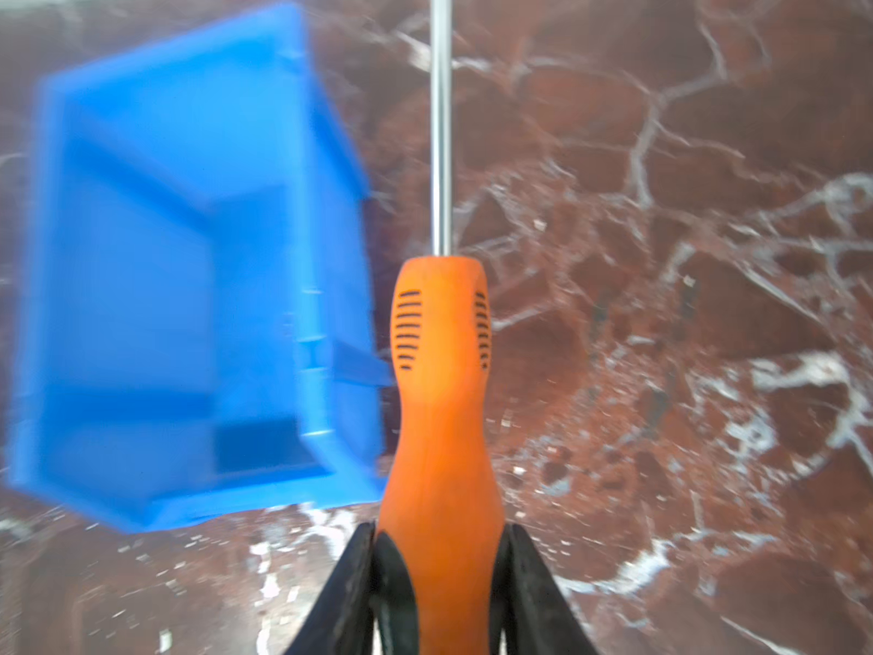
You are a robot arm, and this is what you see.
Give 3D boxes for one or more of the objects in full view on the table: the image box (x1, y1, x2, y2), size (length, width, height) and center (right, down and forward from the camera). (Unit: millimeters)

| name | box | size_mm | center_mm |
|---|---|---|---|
| blue plastic bin | [8, 4, 393, 532] | [236, 164, 110] | [-118, -18, 227] |

